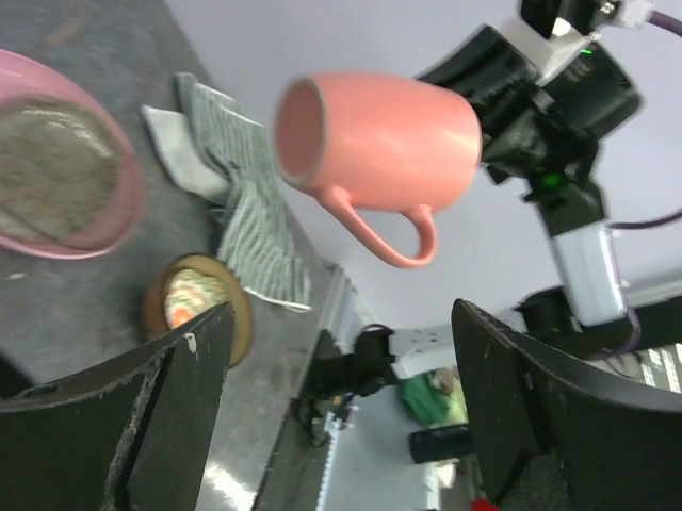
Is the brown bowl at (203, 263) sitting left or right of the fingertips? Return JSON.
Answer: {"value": "left"}
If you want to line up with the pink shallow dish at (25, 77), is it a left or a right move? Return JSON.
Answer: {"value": "left"}
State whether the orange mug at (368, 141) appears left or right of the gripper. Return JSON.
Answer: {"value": "right"}
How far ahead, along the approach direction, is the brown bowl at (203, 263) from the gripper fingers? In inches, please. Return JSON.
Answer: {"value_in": 8.3}
